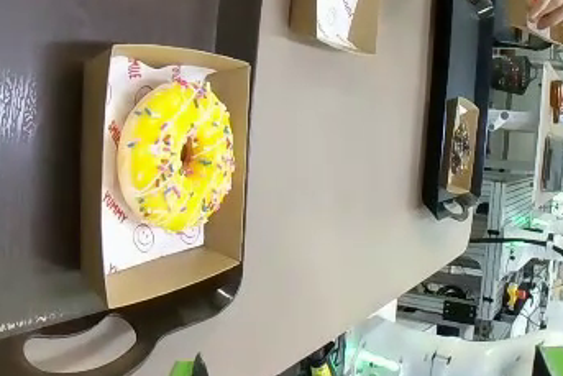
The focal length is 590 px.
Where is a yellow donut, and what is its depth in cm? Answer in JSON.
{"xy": [176, 138], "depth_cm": 33.7}
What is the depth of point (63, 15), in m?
0.29
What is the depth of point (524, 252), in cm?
252.5
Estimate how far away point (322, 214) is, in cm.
60.3
